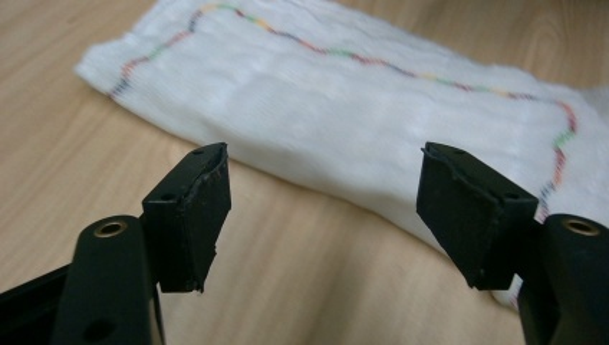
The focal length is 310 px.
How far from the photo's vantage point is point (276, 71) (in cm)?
17.9

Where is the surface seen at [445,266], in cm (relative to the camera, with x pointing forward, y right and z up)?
(13.9, 6.3, -4.2)

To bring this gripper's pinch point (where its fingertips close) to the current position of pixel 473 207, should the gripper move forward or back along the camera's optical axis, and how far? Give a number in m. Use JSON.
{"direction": "back", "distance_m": 0.030}

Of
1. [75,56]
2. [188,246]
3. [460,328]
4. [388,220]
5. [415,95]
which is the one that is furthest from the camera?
[75,56]

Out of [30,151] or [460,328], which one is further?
[30,151]

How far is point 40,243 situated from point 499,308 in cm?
20.7

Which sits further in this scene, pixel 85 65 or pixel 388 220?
pixel 85 65

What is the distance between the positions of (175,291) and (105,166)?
0.394 ft

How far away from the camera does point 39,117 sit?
17.9 centimetres

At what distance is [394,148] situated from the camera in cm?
15.5

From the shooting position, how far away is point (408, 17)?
222 mm

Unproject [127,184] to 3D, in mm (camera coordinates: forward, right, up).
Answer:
(159, -91, -6)

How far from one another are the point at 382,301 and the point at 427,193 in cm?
6.1

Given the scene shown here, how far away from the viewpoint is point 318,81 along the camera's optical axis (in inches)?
6.87

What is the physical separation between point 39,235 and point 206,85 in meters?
0.108

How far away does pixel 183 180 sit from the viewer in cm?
7.8

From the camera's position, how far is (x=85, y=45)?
20.8 centimetres

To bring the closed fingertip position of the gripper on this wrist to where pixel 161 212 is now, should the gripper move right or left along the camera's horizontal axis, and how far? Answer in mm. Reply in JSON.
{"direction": "left", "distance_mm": 37}

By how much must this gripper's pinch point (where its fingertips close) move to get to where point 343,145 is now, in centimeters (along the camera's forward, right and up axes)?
(5.0, 1.5, 0.9)

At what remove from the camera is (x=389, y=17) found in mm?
223

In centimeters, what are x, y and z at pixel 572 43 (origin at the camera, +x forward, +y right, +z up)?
(20.9, 18.1, 8.7)

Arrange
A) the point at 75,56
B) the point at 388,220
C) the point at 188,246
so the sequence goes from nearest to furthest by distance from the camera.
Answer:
the point at 188,246, the point at 388,220, the point at 75,56

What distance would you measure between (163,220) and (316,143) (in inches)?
3.85

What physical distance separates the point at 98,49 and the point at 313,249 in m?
0.169

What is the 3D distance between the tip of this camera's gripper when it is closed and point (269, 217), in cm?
5.4

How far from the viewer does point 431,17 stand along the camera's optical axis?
8.76 inches

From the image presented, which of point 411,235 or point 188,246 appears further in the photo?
point 411,235
